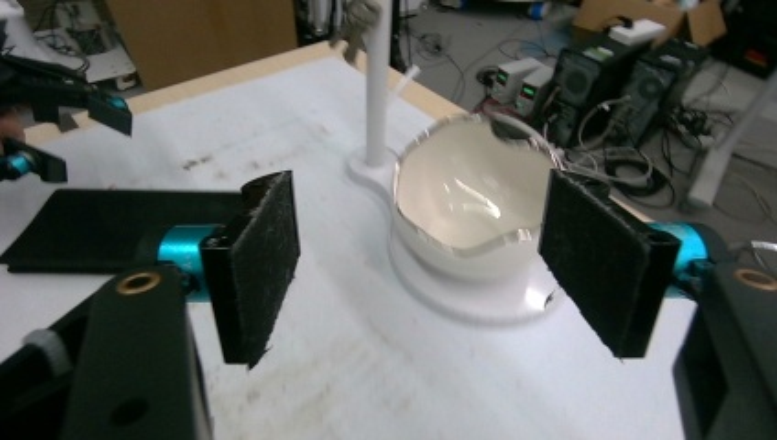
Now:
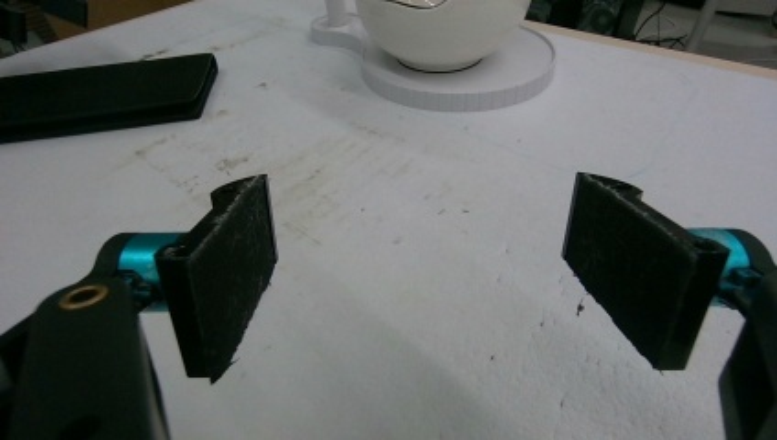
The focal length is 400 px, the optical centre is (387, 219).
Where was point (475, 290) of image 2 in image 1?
out of view
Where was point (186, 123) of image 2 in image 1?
hidden
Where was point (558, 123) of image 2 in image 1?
[557, 367]
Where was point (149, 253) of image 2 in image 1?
on the gripper
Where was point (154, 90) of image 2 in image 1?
hidden
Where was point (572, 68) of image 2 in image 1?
hidden
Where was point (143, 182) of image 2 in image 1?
hidden
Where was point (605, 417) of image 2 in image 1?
out of view
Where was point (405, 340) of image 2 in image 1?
out of view
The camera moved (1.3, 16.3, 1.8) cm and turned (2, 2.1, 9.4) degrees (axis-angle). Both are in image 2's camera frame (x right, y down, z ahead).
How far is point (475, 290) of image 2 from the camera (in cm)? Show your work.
Same point in image 1: out of view, so can't triangulate
Depth: about 18.1 cm
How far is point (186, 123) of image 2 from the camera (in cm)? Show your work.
Same point in image 1: hidden, so can't triangulate
Depth: about 31.0 cm
